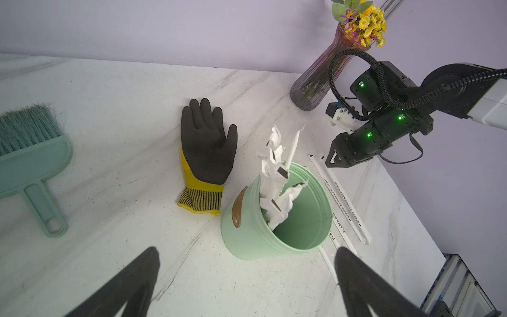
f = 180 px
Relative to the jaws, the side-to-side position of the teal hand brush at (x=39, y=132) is 12 in left.
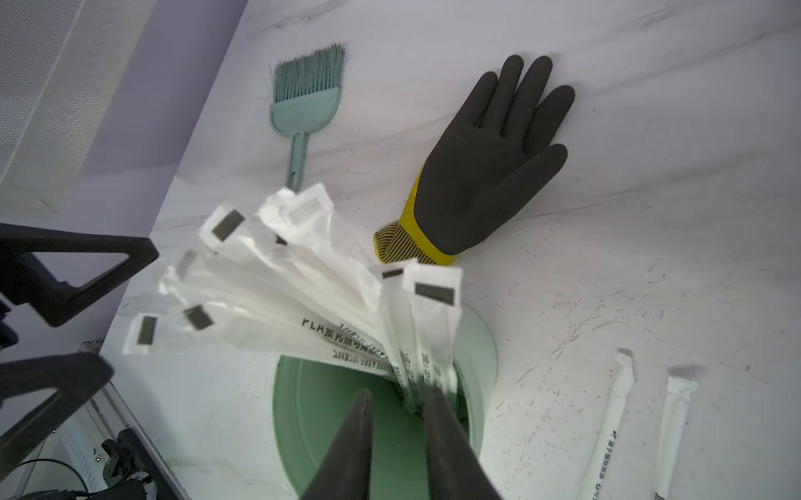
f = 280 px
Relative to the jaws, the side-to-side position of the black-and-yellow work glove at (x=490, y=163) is 3 in right.
